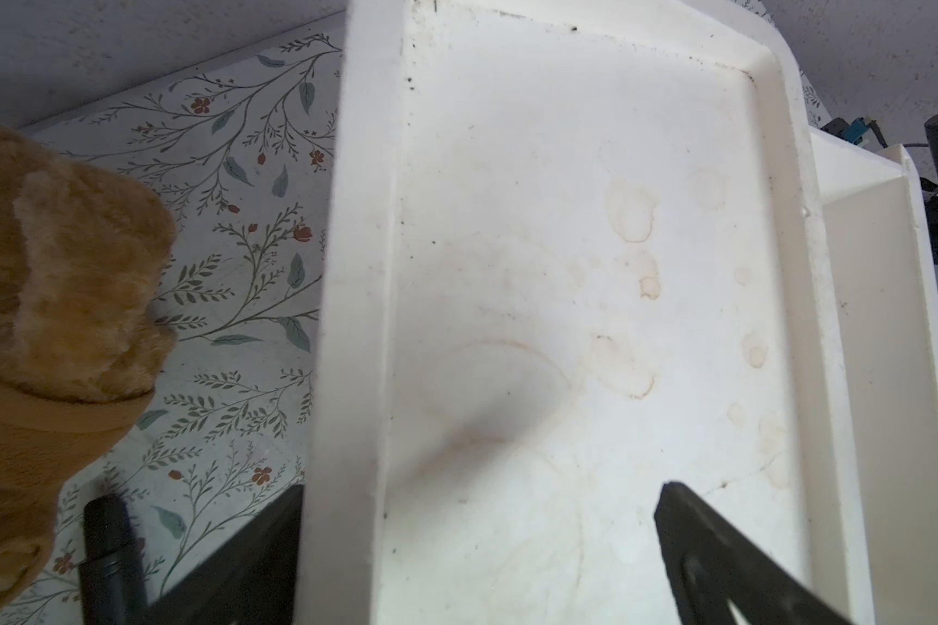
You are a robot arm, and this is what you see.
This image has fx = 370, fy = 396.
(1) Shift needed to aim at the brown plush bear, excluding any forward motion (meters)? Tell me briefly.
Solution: Move 0.231m left and 0.029m up.
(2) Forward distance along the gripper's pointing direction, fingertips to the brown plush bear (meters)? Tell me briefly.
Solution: 0.136m more.
